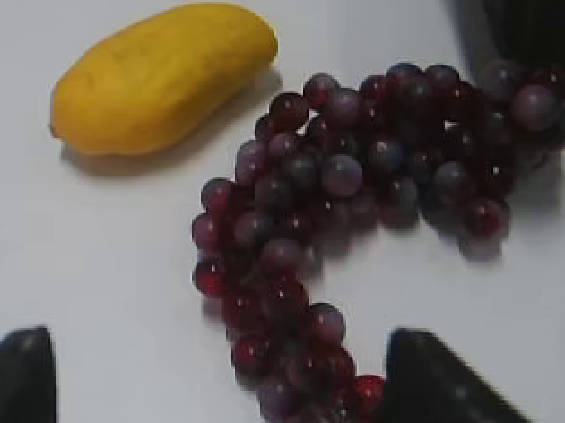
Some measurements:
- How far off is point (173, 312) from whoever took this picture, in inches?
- Maybe 14.8 inches.
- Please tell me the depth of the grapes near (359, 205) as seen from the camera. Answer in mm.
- About 379 millimetres from the camera.
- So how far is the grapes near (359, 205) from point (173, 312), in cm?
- It comes to 9.2 centimetres.
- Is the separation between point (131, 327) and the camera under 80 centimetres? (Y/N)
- Y
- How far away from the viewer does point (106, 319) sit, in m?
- The camera is 0.371 metres from point (106, 319).
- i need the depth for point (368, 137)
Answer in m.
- It's 0.372 metres away.
